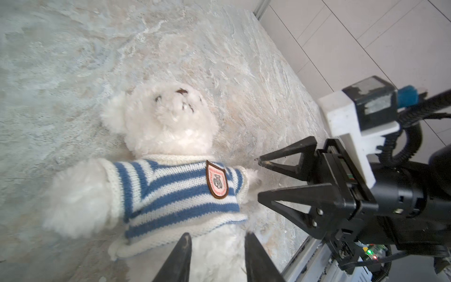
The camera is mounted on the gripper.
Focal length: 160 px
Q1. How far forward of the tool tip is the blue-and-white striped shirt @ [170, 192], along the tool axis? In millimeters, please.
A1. 50

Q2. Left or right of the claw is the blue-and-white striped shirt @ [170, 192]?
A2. left

